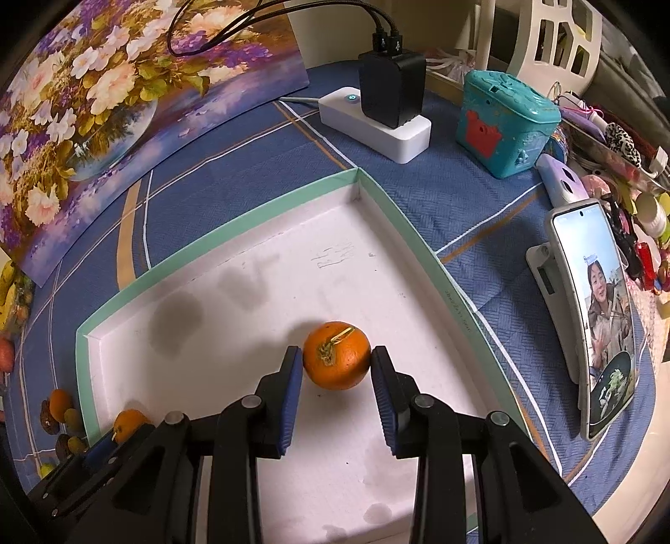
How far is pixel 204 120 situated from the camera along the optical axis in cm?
25.4

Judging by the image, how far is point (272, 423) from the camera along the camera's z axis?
7.0cm

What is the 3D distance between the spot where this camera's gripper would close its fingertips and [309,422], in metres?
0.04

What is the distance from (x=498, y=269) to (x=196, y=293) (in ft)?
0.73

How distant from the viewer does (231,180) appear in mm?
218

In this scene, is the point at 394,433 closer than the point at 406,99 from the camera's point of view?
Yes

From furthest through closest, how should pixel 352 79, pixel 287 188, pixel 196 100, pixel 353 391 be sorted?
pixel 352 79, pixel 196 100, pixel 287 188, pixel 353 391

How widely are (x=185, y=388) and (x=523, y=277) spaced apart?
0.839 ft

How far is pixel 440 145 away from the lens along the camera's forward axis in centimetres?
20.8

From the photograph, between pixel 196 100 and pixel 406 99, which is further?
pixel 196 100

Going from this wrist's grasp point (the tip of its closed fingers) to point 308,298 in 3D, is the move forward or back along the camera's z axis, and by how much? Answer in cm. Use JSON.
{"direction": "forward", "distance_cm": 3.4}

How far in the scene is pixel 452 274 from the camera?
0.519 ft

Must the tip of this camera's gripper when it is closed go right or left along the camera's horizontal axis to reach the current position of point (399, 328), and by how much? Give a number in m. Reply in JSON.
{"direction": "right", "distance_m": 0.038}

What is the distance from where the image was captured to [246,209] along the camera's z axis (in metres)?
0.20

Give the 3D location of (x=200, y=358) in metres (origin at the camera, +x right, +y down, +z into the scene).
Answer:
(-0.092, 0.049, 0.156)

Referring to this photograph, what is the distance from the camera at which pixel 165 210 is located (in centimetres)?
21.5

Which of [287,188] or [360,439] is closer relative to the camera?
[360,439]

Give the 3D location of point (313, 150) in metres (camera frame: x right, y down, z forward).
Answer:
(-0.020, -0.131, 0.221)

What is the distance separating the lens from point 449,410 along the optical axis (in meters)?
0.07

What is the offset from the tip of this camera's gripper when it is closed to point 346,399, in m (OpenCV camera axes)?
(0.006, 0.028, 0.008)

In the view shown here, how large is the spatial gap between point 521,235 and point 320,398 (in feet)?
0.64

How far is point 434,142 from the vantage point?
0.21 metres

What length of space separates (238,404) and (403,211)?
0.17 metres

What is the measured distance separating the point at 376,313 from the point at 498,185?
0.17 m

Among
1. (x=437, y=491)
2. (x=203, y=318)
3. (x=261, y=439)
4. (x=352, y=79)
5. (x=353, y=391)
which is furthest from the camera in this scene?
(x=352, y=79)

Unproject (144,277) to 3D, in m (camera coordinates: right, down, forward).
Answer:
(-0.144, -0.008, 0.157)

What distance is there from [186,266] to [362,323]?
13.4 cm
